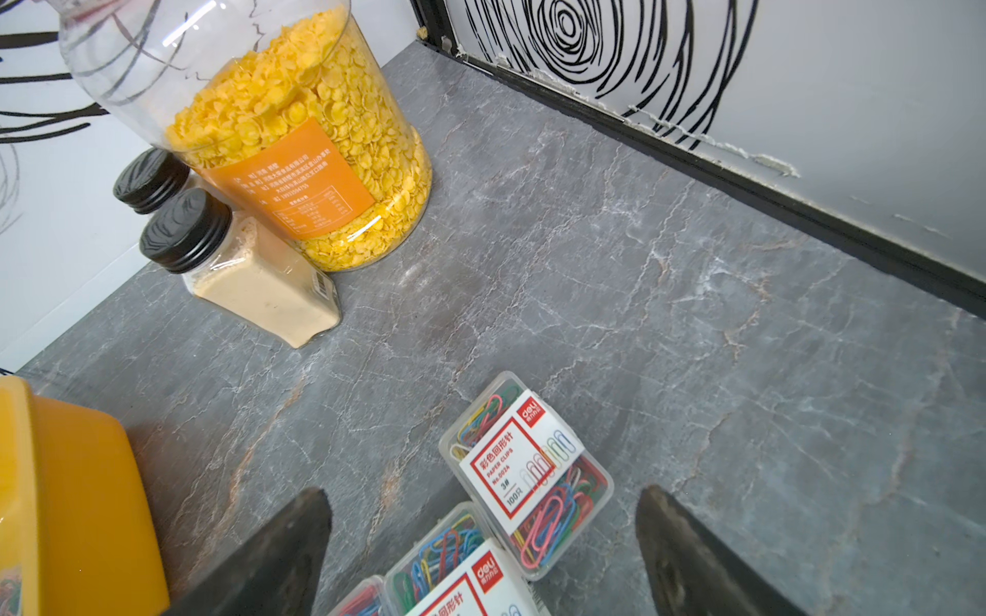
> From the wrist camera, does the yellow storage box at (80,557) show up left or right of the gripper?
left
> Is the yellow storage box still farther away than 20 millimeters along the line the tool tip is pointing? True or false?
true
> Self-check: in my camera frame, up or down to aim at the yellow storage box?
down
